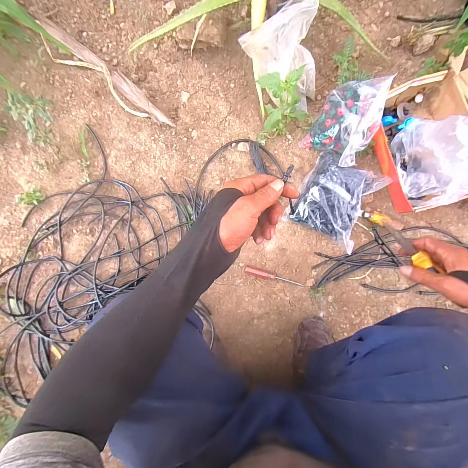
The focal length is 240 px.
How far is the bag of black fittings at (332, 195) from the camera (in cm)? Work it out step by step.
Endpoints: (386, 178), (346, 253)
Real size ~ 21.6 cm
Size in pixels = sqrt((386 - 346)**2 + (253 - 178)**2) = 85 px
Distance from the camera = focal length * real size / size in pixels = 240 * 21.6 / 85 = 61.0 cm
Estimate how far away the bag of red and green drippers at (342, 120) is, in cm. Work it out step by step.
Endpoints: (394, 74), (339, 166)
Real size ~ 26.1 cm
Size in pixels = sqrt((394 - 339)**2 + (166 - 74)**2) = 107 px
Distance from the camera = focal length * real size / size in pixels = 240 * 26.1 / 107 = 58.5 cm
